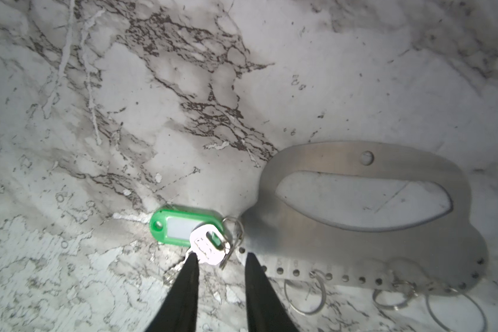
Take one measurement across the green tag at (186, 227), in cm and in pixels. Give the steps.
Physical size ≈ 2.2 cm
Opposite edges: (184, 246), (188, 212)
Apparent size = √((188 − 184)² + (246 − 212)²) = 34 px
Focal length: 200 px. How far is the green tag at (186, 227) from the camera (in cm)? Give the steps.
Depth = focal length × physical size / apparent size = 200 × 2.2 / 34 = 12.9 cm
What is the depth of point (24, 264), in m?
0.142
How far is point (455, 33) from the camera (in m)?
0.111
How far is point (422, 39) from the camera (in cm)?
11.2
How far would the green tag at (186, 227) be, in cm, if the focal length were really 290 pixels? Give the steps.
Depth = focal length × physical size / apparent size = 290 × 2.2 / 34 = 18.8 cm
